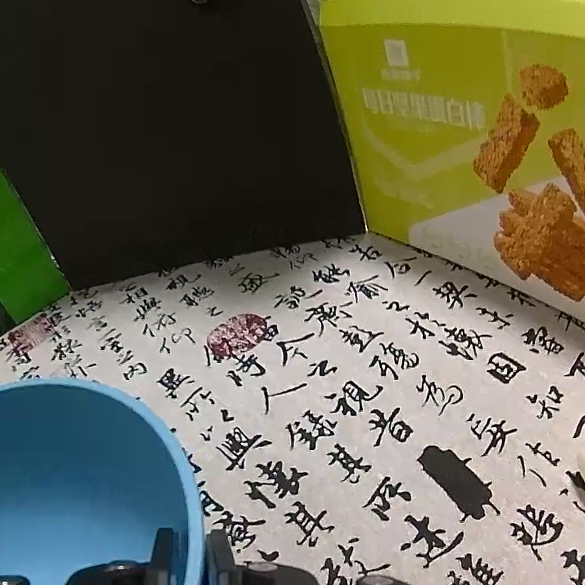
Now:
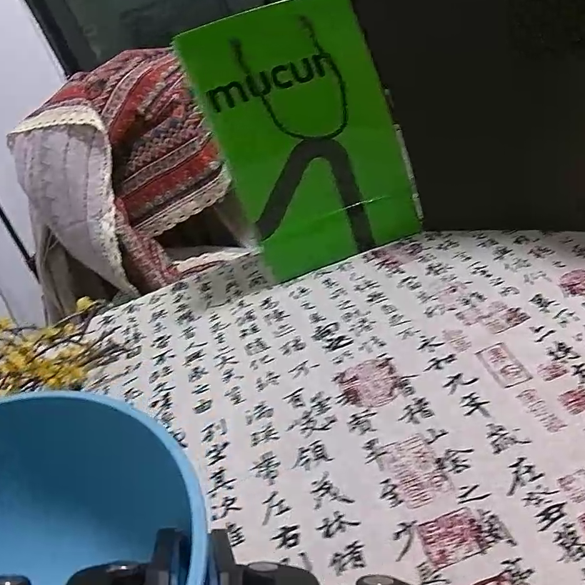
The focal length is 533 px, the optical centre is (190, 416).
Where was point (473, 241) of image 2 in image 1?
[119, 296]
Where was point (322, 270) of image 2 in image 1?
out of view
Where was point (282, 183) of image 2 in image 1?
out of view
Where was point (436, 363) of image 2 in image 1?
hidden
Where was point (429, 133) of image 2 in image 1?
[43, 179]
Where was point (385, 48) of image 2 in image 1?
out of view
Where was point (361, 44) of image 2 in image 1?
out of view
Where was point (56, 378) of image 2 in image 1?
out of view
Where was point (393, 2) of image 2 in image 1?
out of view
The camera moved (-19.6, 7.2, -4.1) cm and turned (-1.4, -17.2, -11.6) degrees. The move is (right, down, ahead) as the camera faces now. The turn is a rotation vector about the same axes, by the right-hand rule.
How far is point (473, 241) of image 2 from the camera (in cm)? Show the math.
In image 1: (119, 296)
Lens distortion: too large to triangulate
Depth by eye: about 46.8 cm
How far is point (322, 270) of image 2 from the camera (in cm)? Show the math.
In image 1: out of view, so can't triangulate
Depth by eye: about 53.8 cm
